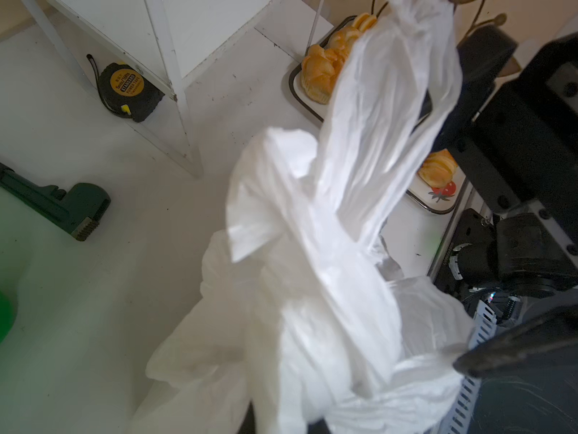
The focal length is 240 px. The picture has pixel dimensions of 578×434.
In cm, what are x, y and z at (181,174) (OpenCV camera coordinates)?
(-15.5, -5.7, 34.5)

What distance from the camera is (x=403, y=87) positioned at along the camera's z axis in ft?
0.273

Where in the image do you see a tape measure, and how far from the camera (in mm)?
(127, 92), 324 mm

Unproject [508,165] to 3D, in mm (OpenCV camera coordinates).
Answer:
(117, -26, 131)

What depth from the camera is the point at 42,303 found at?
270 millimetres

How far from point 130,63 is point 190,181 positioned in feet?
0.528

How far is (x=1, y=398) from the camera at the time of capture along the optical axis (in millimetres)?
242

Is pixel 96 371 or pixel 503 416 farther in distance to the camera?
pixel 503 416

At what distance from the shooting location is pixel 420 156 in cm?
8.5

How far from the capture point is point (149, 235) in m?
0.313

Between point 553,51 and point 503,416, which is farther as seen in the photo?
point 503,416

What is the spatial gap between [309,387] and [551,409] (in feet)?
1.780

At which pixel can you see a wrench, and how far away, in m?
[51,199], 0.282 m

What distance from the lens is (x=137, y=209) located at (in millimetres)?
319

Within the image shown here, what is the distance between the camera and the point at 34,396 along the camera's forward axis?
0.248 m

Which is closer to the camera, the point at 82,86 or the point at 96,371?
the point at 96,371

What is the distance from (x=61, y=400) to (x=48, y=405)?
1.2 centimetres

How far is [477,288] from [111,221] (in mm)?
535

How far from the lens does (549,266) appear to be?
26.6 cm
